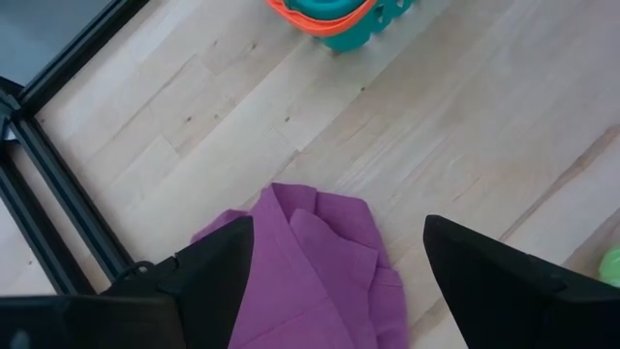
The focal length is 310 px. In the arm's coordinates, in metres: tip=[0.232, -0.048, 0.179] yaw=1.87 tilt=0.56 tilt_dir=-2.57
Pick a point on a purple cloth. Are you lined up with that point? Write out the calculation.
Purple cloth: at (310, 267)
Going straight down, the gripper lands at: (357, 235)
Error right in the picture ≈ -0.033 m
Error up in the picture ≈ -0.023 m
Picture right, in the arm's axes = (cos(yaw), sin(yaw)) = (cos(1.87), sin(1.87)) = (-0.295, 0.956)
Picture up, in the arm's axes = (-sin(yaw), cos(yaw)) = (-0.956, -0.295)
Move = error right * picture right + error up * picture up = -0.033 * (-0.295, 0.956) + (-0.023) * (-0.956, -0.295) = (0.032, -0.025) m
New position = tip + move = (0.232, -0.048) + (0.032, -0.025) = (0.264, -0.073) m
Length of the move = sqrt(0.032^2 + (-0.025)^2) = 0.041 m
Lined up (within 0.02 m)? 0.041 >= 0.02, so no
